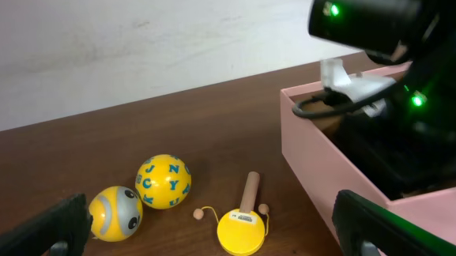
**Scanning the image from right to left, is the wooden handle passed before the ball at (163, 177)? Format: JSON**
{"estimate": "yes"}

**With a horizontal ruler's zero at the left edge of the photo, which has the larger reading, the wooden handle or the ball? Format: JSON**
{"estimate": "the wooden handle"}

